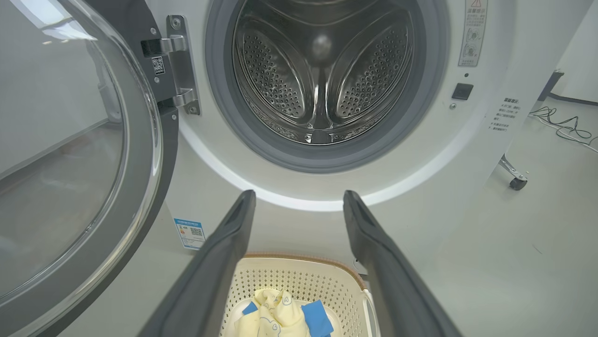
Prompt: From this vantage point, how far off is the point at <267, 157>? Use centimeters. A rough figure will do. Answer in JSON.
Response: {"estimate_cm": 41}

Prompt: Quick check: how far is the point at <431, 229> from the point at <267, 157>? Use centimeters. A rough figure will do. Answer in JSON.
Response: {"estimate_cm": 34}

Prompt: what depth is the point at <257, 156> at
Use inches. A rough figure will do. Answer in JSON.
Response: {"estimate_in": 16}

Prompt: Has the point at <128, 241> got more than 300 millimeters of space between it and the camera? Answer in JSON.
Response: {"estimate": false}

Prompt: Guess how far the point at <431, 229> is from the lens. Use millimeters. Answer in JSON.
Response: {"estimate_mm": 434}

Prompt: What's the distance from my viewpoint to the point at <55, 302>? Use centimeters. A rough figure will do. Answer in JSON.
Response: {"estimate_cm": 17}

